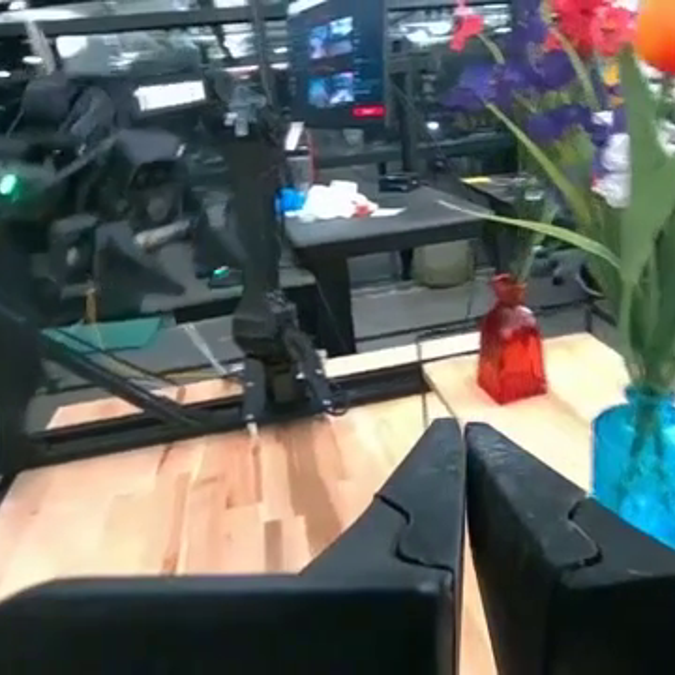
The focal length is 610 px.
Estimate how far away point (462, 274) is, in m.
3.81
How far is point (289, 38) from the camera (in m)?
1.62
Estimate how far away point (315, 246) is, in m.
1.29
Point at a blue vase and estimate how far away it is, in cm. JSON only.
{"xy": [649, 437], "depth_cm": 34.4}
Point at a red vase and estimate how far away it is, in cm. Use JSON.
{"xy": [510, 375], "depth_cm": 55.6}
